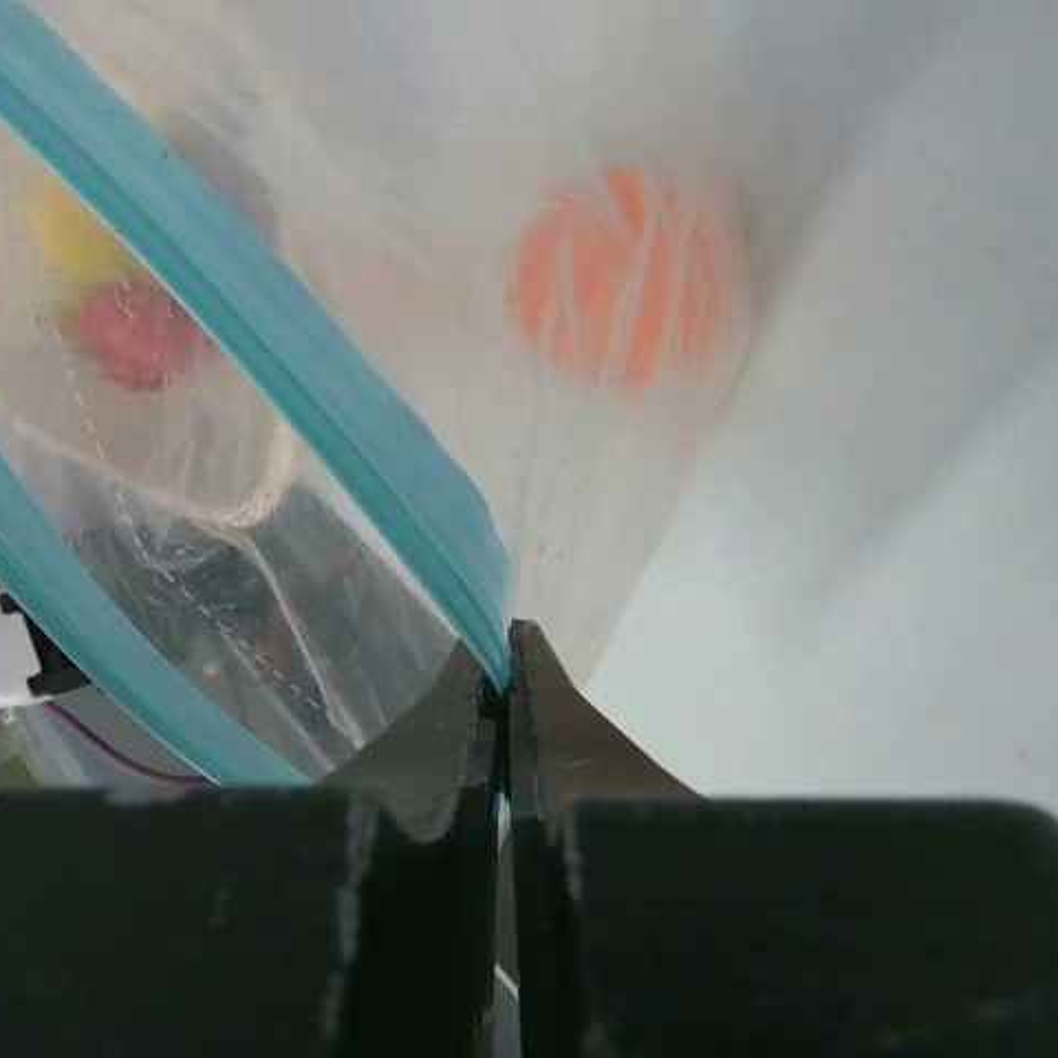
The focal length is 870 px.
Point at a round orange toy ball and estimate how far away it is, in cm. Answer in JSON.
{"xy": [618, 285], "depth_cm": 38.4}
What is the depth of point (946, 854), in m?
0.033
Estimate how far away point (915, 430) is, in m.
0.306
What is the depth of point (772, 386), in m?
0.336
